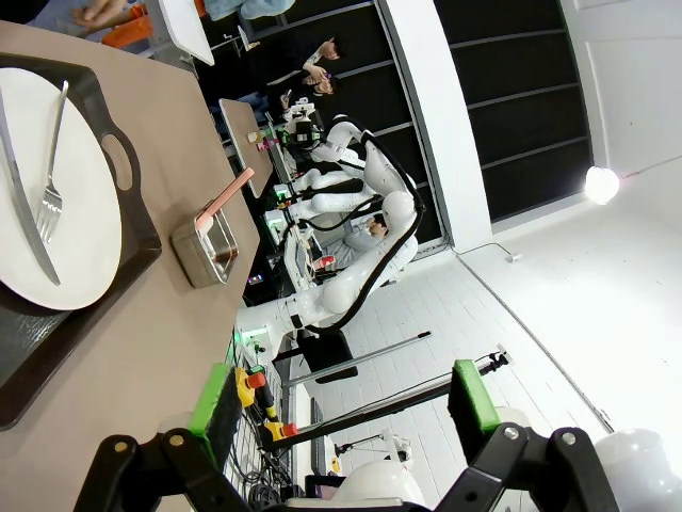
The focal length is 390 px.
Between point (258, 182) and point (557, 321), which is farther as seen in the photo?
point (557, 321)

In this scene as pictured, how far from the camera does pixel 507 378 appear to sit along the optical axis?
2968 mm

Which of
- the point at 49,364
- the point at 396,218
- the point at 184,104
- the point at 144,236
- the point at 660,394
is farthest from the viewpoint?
the point at 660,394

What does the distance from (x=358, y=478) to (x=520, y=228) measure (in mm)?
5456

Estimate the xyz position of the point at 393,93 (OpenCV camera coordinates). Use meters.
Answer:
(0.718, -2.251, 4.821)

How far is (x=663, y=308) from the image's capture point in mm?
2723

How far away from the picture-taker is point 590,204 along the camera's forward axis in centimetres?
506.5

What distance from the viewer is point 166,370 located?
45.6 cm

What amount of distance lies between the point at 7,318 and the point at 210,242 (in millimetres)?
544

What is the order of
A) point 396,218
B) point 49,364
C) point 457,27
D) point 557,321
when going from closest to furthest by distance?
point 49,364
point 396,218
point 557,321
point 457,27

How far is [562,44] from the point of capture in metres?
4.529

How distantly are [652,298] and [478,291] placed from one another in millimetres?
2021

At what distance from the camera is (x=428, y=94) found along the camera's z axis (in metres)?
4.602

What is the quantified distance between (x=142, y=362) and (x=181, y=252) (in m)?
0.233

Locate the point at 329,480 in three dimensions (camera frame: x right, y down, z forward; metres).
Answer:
(-0.032, 0.680, 1.077)

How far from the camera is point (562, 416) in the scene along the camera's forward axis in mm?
2390

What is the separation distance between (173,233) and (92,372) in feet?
1.060

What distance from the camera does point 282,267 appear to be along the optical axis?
2477mm

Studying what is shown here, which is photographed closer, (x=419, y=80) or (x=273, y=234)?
(x=273, y=234)

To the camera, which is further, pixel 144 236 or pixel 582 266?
pixel 582 266

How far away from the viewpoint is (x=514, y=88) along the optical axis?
4.734 metres

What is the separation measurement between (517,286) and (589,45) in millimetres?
3768

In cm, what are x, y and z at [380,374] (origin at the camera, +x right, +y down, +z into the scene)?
(40.0, 110.3, 367.0)
